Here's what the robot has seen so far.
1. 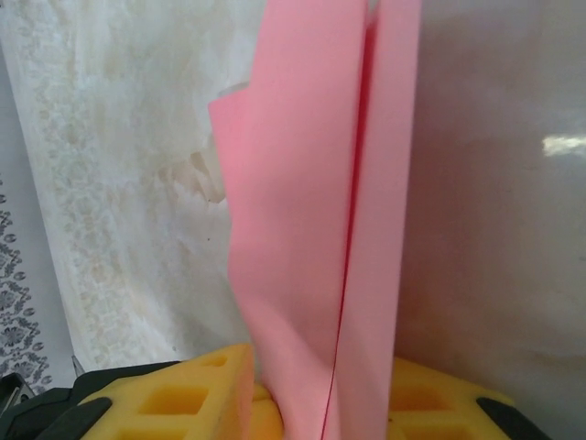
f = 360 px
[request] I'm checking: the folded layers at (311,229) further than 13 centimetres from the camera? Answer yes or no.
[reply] No.
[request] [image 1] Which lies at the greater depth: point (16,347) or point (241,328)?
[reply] Point (16,347).
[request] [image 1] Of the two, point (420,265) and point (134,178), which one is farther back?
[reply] Point (134,178).
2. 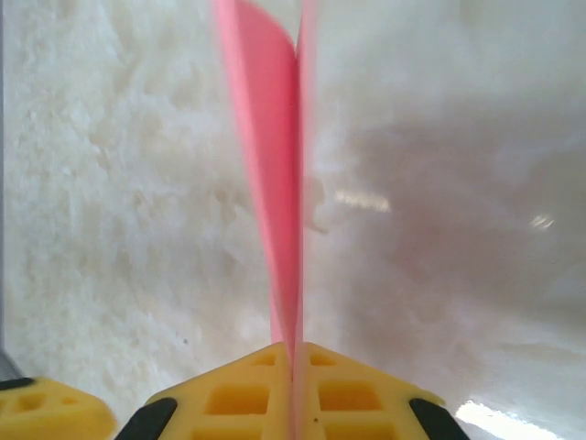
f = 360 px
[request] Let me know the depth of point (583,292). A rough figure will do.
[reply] 11 centimetres.
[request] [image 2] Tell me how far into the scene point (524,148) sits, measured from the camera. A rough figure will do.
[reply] 12 centimetres.
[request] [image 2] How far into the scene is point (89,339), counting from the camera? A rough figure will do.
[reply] 33 centimetres.
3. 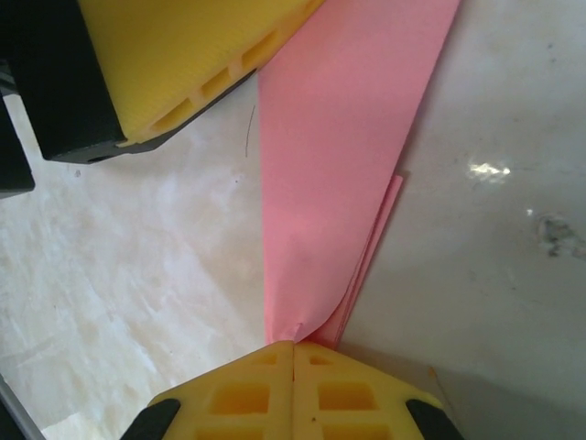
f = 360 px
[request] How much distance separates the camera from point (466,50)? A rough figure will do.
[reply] 7 centimetres.
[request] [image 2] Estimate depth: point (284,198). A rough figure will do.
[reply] 19 centimetres.
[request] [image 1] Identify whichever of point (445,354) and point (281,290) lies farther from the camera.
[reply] Point (281,290).
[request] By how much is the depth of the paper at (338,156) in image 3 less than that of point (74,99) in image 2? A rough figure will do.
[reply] 25 centimetres.
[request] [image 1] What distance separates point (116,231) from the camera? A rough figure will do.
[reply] 24 centimetres.
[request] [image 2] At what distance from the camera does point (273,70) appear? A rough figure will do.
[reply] 18 centimetres.
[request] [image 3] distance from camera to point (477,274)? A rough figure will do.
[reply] 7 centimetres.
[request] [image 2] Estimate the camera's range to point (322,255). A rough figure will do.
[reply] 17 centimetres.
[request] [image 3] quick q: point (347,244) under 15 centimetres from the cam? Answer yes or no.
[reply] Yes.
